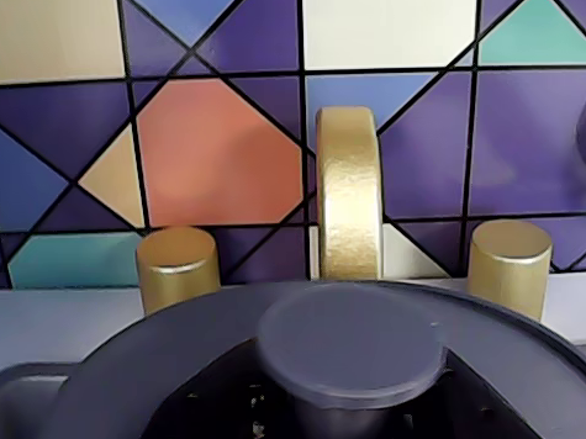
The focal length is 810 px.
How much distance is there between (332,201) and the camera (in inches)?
7.88

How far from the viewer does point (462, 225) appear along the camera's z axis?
0.285m

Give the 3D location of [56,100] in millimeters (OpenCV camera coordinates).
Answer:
(-78, -39, 265)

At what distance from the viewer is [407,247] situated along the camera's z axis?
0.949 ft

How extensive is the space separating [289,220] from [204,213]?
30mm

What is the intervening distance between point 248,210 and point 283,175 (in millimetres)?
18

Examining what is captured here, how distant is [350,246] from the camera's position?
20.0cm

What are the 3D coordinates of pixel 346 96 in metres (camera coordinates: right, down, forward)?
(0.017, -0.040, 0.261)

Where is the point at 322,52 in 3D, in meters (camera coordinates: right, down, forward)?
(0.009, -0.053, 0.254)

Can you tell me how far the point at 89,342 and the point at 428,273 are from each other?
123 millimetres

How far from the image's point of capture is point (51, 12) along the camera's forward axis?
0.822 ft

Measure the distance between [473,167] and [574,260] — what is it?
0.194ft

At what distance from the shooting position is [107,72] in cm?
25.9

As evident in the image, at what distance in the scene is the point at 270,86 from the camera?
26.0 centimetres

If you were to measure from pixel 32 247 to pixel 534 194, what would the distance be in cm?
18.3

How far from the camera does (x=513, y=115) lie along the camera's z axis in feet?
0.869

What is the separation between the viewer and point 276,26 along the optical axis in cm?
25.0

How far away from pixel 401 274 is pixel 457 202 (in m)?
0.034
